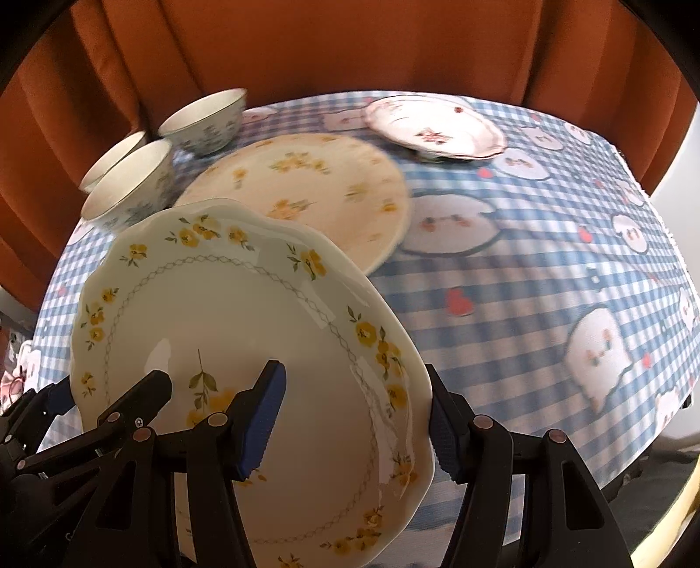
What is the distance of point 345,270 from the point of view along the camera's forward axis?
0.344ft

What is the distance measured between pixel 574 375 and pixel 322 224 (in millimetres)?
238

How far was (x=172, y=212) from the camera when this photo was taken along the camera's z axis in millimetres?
108

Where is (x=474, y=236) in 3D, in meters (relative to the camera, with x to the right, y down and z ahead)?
(0.109, -0.055, 0.211)

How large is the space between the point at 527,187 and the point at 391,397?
0.982 feet

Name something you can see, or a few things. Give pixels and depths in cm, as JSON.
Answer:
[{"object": "pink-patterned plate", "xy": [433, 126], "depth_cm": 29.3}, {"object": "round yellow-flower plate", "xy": [315, 192], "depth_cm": 22.8}, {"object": "checked tablecloth", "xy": [525, 279], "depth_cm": 18.9}]

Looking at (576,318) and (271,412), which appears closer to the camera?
(271,412)

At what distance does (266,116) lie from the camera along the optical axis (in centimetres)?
34.6

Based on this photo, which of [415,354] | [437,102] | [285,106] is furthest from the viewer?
[285,106]

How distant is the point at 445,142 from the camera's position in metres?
0.274

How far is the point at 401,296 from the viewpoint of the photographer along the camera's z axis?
187 millimetres

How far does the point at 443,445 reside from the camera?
0.075 meters

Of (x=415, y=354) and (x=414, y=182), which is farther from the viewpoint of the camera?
(x=414, y=182)

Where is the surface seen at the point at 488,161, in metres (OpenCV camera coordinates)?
(0.173, -0.171, 0.268)

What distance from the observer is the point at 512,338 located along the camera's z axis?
167 millimetres

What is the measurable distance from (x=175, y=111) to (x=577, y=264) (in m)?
0.631

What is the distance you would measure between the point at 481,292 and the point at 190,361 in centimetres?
19.9

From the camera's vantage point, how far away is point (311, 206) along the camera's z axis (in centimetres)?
22.1
